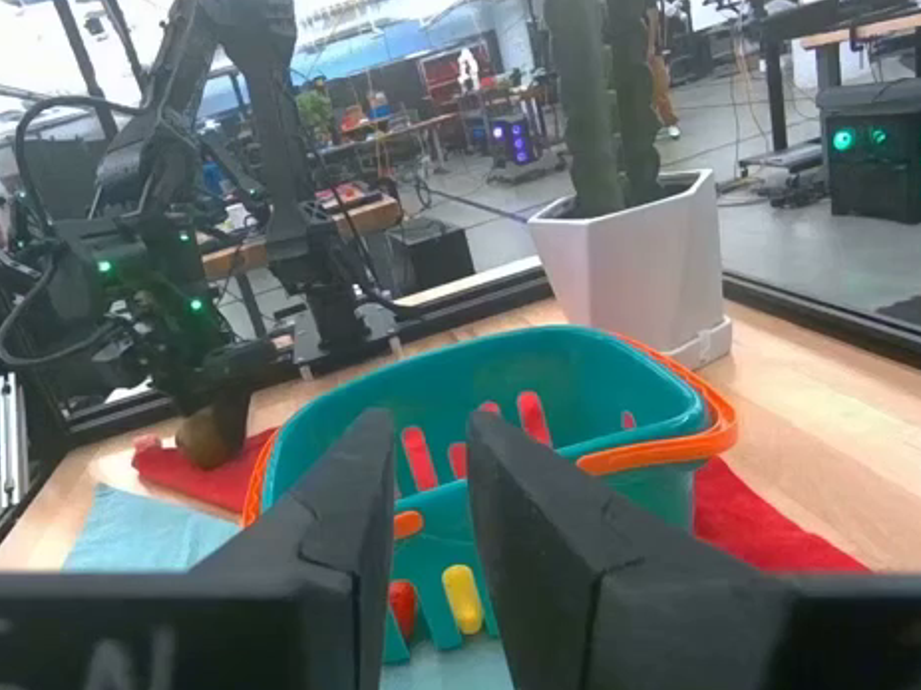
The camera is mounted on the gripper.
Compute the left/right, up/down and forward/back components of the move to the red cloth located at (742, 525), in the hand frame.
right by 182 mm, down by 160 mm, forward by 182 mm
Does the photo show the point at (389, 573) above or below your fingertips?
below
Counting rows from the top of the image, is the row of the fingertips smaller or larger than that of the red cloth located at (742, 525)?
smaller
